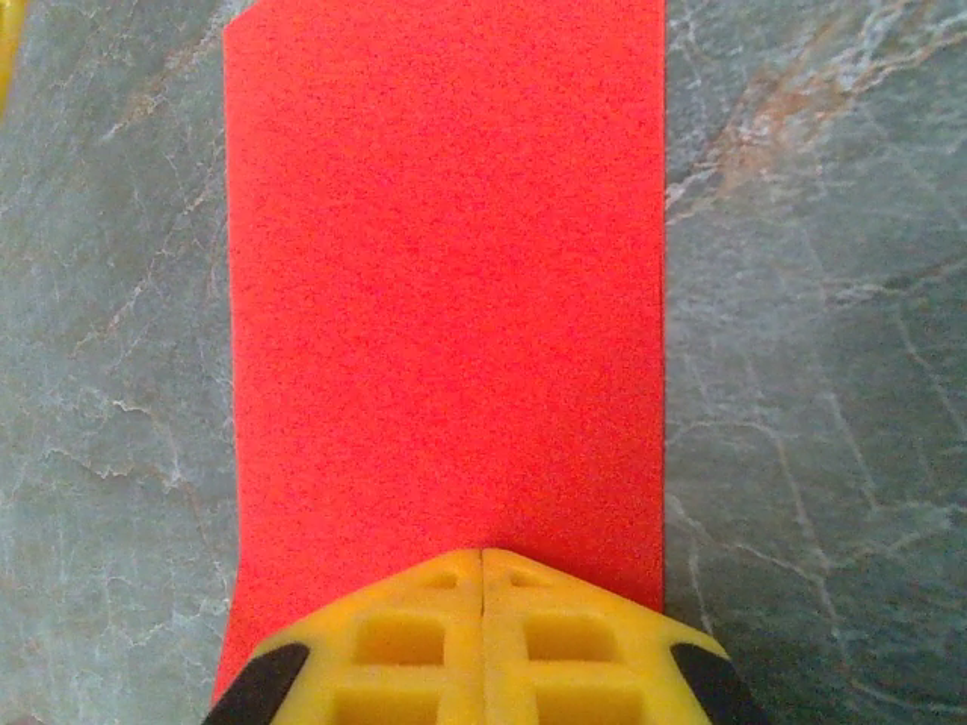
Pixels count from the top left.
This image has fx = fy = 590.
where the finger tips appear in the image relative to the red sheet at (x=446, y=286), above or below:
below
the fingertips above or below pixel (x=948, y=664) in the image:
above
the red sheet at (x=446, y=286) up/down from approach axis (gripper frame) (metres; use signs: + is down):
-0.046
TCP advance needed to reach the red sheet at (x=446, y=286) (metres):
0.007
